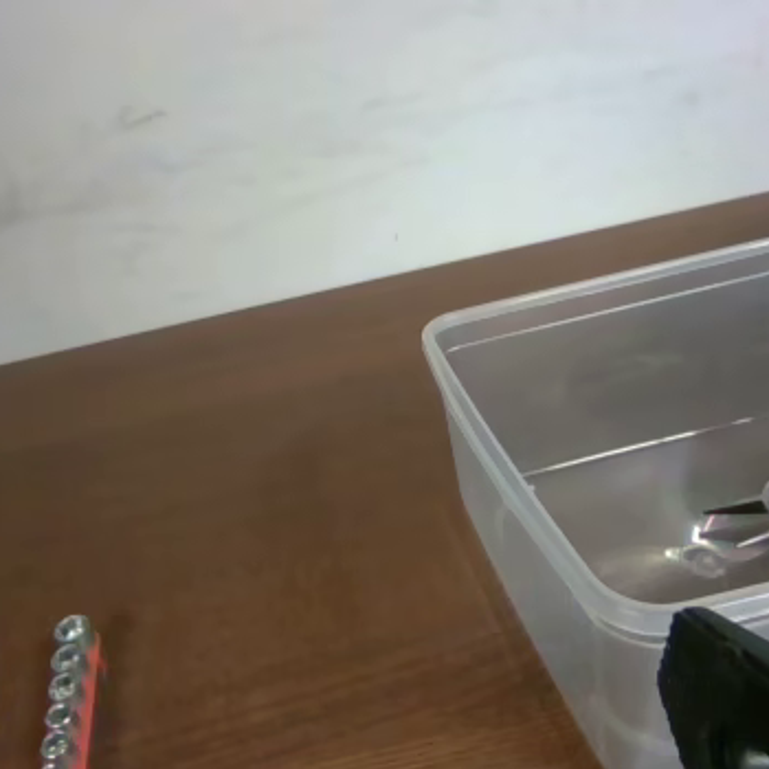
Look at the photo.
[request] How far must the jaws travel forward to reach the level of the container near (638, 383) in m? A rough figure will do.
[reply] 0.25
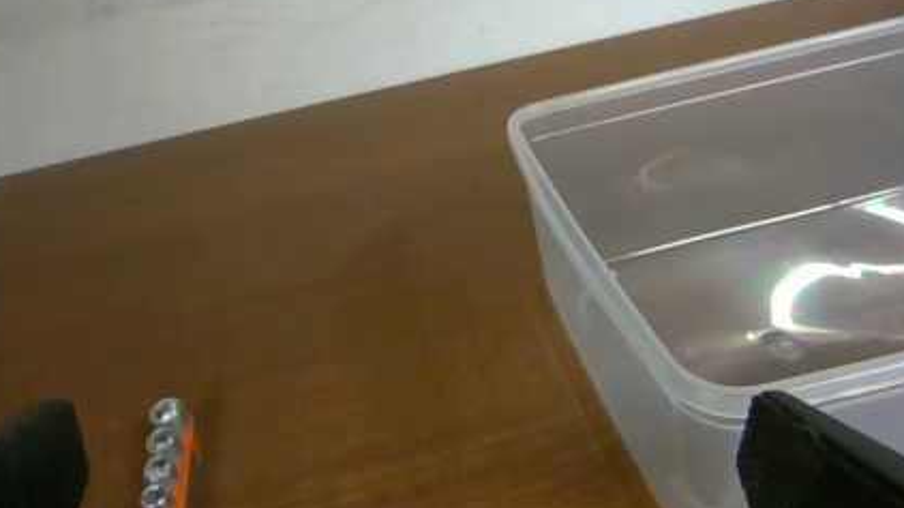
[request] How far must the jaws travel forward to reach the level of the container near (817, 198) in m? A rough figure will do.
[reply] 0.26
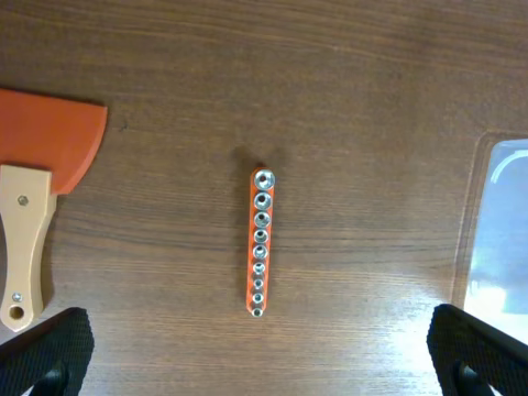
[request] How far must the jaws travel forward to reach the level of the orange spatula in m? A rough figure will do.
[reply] 0.18
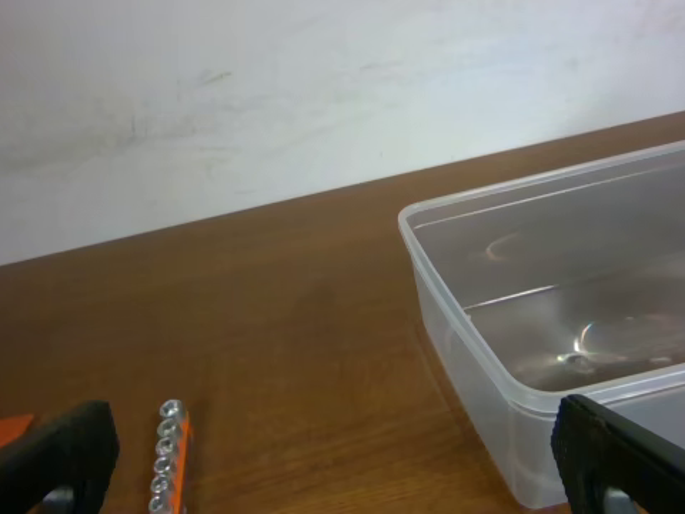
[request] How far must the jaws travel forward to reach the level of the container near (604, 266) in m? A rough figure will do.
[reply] 0.26
